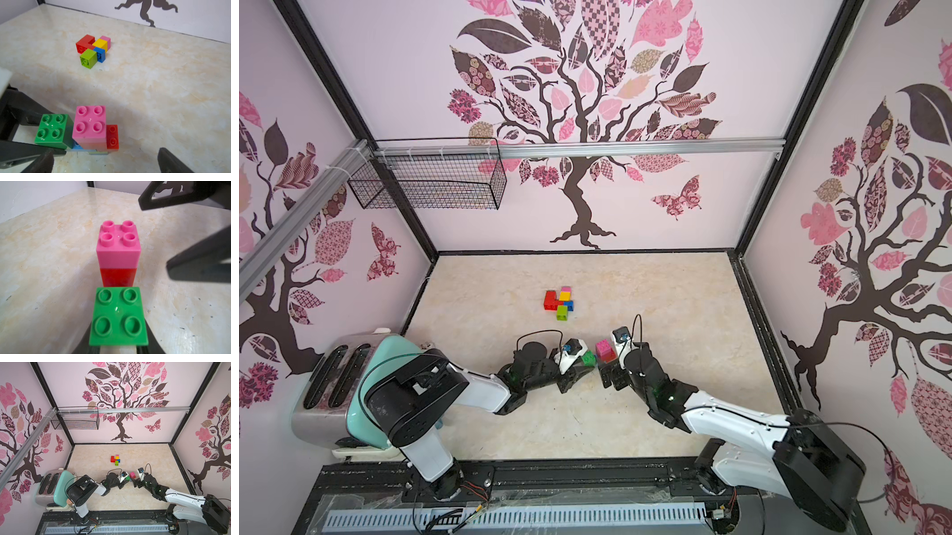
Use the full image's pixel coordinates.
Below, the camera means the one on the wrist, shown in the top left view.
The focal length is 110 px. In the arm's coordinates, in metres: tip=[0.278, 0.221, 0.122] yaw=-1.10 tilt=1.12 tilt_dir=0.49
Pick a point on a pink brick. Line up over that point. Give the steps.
Pink brick: at (89, 124)
Spot straight below the gripper: (108, 169)
Error right in the picture: about -0.016 m
Error up in the picture: about 0.025 m
Picture right, in the arm's axes = (cos(yaw), sin(yaw)) = (cos(-1.10), sin(-1.10)) = (0.454, -0.891)
Picture up, in the arm's axes = (-sin(yaw), cos(yaw)) = (0.891, 0.454)
Move = error right * picture right + error up * picture up = -0.016 * (0.454, -0.891) + 0.025 * (0.891, 0.454) = (0.015, 0.026) m
New position = tip + move = (0.278, 0.221) + (0.015, 0.026) = (0.293, 0.247) m
Distance to move = sqrt(0.015^2 + 0.026^2) = 0.030 m
Already lined up (within 0.02 m)? 0.030 >= 0.02, so no
